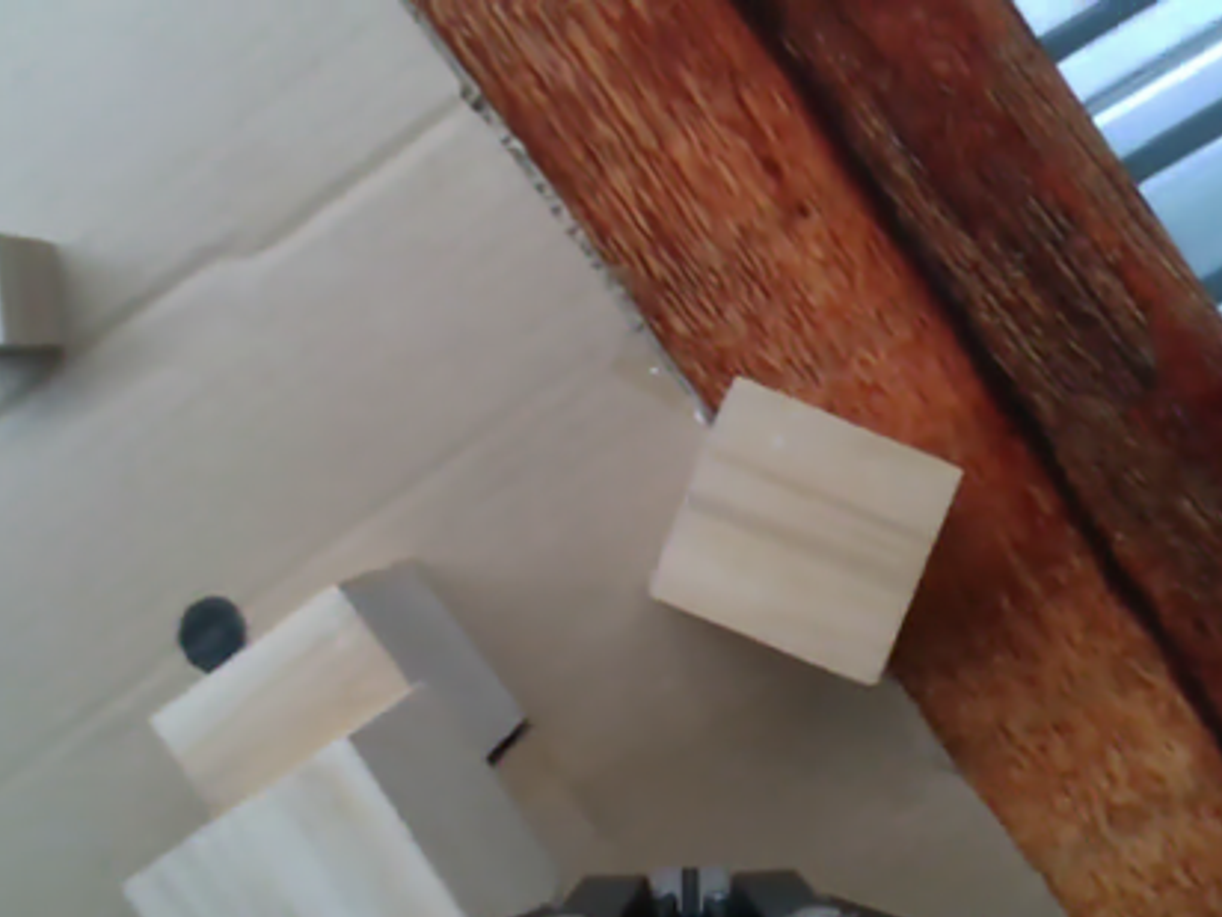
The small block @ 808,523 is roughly 6.1 cm across.
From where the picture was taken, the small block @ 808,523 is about 32.5 cm away.
